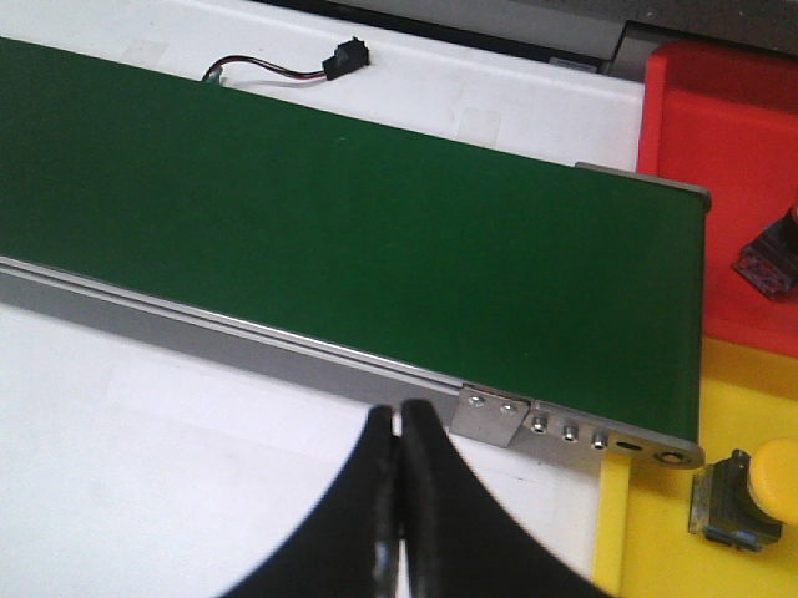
[INFO] forward gap from the gripper tips along the gripper's axis to the yellow button seen at 774,464: 12.7 centimeters
[INFO] the yellow button seen at 774,464 lateral displacement relative to the gripper: Right: 16.1 centimeters
